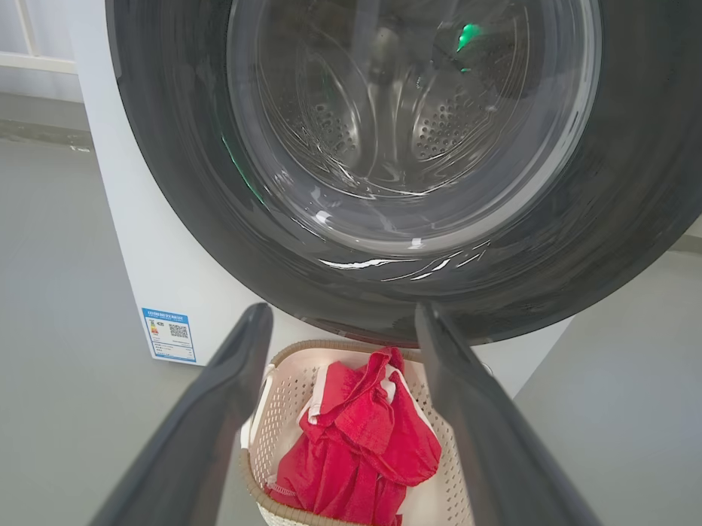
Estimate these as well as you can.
What's the z-distance of point (164, 357) from the camera? No need to be exact.
Answer:
0.56 m.
is the camera less than 0.57 m away from point (567, 74)
Answer:
Yes.
Which one is more in the foreground, point (183, 367) or point (672, 287)?
Answer:
Point (183, 367).
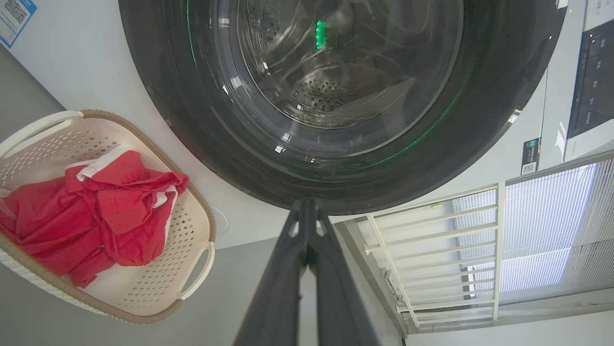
What's the z-distance of point (171, 191) from the camera? No need to be exact.
Answer:
0.38 m.
is the camera less than 0.7 m away from point (275, 39)
Answer:
Yes.
Which one is more in the foreground, point (276, 231) or point (144, 21)?
Answer:
Point (144, 21).
